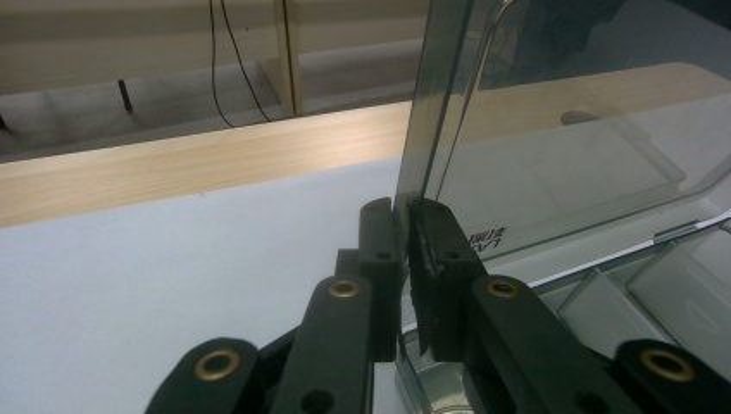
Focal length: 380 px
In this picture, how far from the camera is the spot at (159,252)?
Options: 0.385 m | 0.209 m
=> 0.209 m
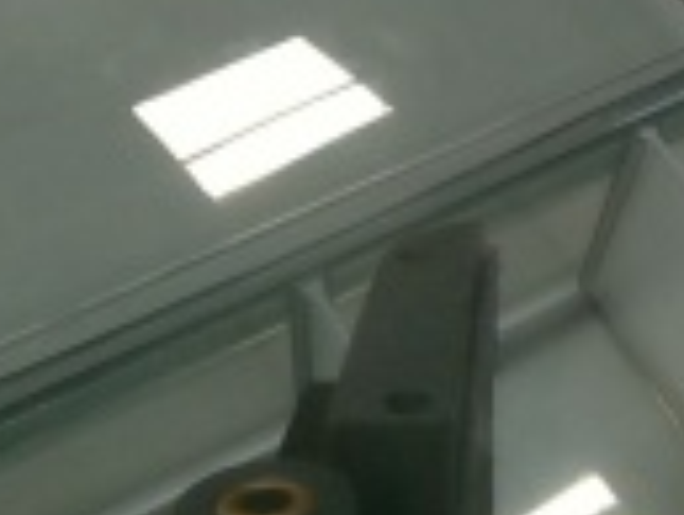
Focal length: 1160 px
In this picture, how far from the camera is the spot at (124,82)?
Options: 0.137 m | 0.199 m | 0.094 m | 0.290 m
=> 0.199 m
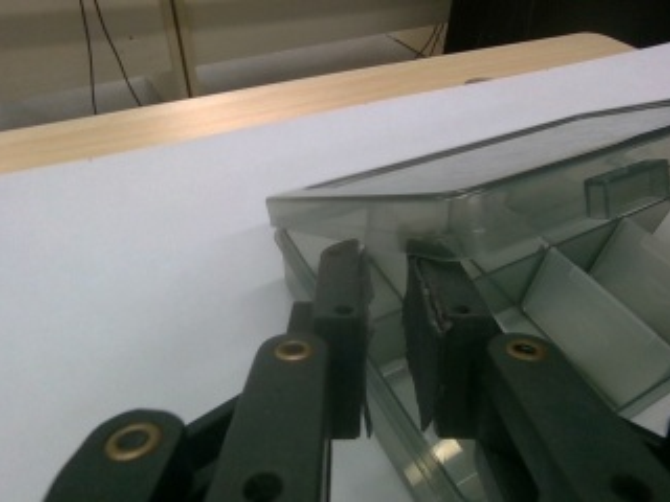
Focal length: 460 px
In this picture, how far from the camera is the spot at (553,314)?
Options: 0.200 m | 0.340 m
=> 0.200 m
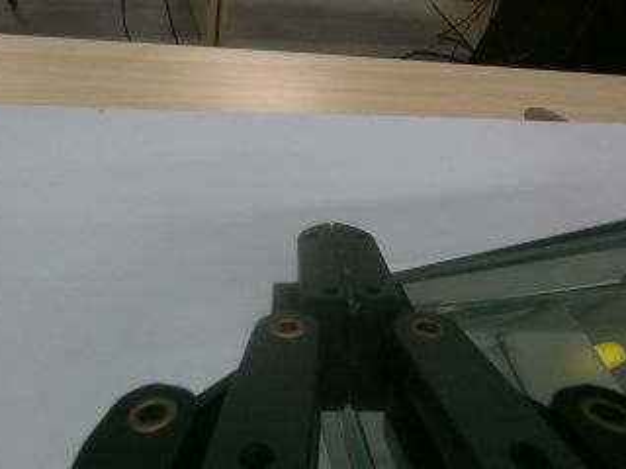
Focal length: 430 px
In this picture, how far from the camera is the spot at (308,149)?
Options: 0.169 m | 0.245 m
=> 0.245 m
